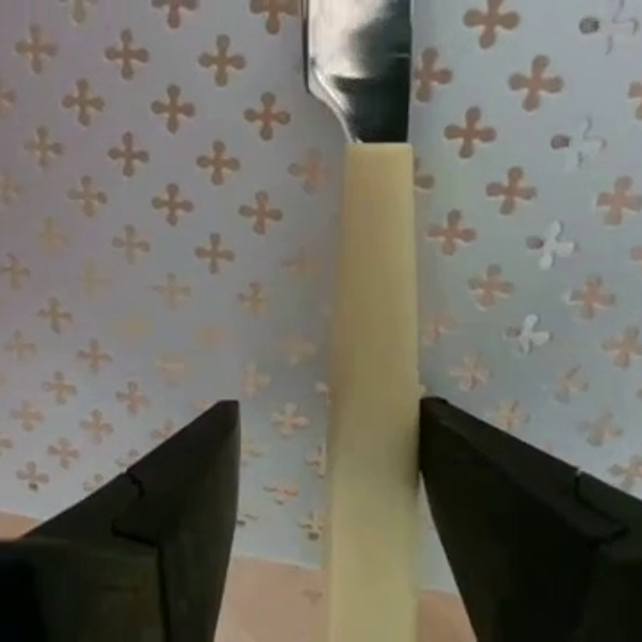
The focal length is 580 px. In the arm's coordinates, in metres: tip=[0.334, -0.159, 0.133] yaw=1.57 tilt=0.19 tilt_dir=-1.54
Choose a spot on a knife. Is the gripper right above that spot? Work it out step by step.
Knife: pixel (371, 382)
Spot straight below the gripper: (327, 421)
Offset right in the picture ≈ 0.008 m
Offset up in the picture ≈ 0.013 m
Picture right, in the arm's axes = (cos(yaw), sin(yaw)) = (cos(1.57), sin(1.57)) = (0.001, 1.000)
Picture up, in the arm's axes = (-sin(yaw), cos(yaw)) = (-1.000, 0.001)
Move = offset right * picture right + offset up * picture up = 0.008 * (0.001, 1.000) + 0.013 * (-1.000, 0.001) = (-0.013, 0.008) m
New position = tip + move = (0.334, -0.159) + (-0.013, 0.008) = (0.321, -0.151) m
Length of the move = sqrt((-0.013)^2 + 0.008^2) = 0.015 m
Lined up (within 0.02 m)? 0.015 < 0.02, so yes
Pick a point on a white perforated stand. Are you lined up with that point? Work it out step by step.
White perforated stand: pixel (57, 268)
Spot straight below the gripper: (327, 421)
Offset right in the picture ≈ -0.052 m
Offset up in the picture ≈ 0.027 m
Picture right, in the arm's axes = (cos(yaw), sin(yaw)) = (cos(1.57), sin(1.57)) = (0.001, 1.000)
Picture up, in the arm's axes = (-sin(yaw), cos(yaw)) = (-1.000, 0.001)
Move = offset right * picture right + offset up * picture up = -0.052 * (0.001, 1.000) + 0.027 * (-1.000, 0.001) = (-0.027, -0.052) m
New position = tip + move = (0.334, -0.159) + (-0.027, -0.052) = (0.307, -0.211) m
Length of the move = sqrt((-0.027)^2 + (-0.052)^2) = 0.059 m
Lined up (within 0.02 m)? 0.059 >= 0.02, so no
